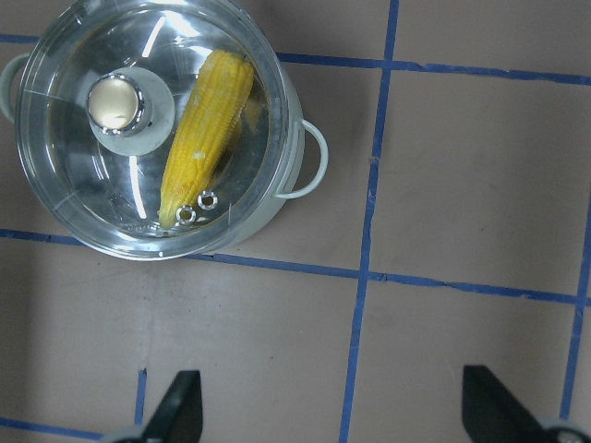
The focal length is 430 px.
What's the left-right and up-down distance between where the gripper is pointing and the lid at x=87, y=105 (centimetres)? Number only. Count left and up as positive.
Answer: (16.3, 12.4)
How far forward, along the gripper's axis, is the lid at x=87, y=105 from the tips of the jaws (centimetres)? Number only.
Answer: 16.1
Along the tool's pointing axis, how far past the tip is the corn at x=220, y=92 (centimetres)? Number only.
Answer: 25.3
Please state the horizontal and vertical adjustment that aligns the gripper's axis with the corn at x=220, y=92. Measure in centimetres. Number only. Count left and up as positive.
Answer: (8.4, 14.9)
